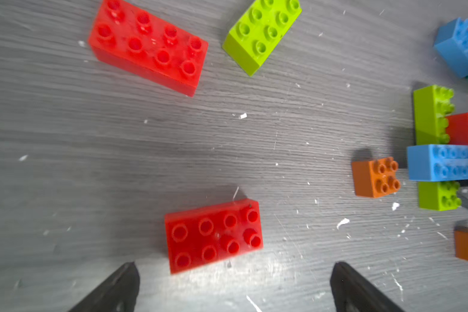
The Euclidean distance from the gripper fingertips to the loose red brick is 3.4cm.
